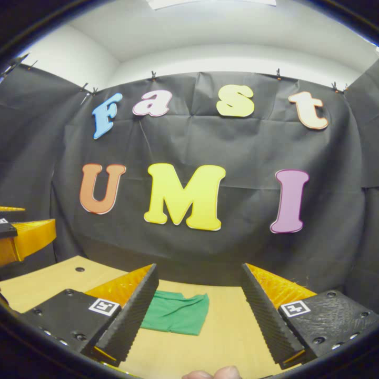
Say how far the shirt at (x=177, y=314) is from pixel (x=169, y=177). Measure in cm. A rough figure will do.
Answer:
65 centimeters
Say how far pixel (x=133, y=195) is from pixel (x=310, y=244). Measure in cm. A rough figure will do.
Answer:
87 centimeters
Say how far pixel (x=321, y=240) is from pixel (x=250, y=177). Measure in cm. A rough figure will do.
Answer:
49 centimeters
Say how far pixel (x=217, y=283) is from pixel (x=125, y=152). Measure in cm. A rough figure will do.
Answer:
87 centimeters
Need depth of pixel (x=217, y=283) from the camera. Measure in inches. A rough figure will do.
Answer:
27 inches
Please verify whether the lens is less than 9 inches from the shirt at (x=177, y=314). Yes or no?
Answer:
no
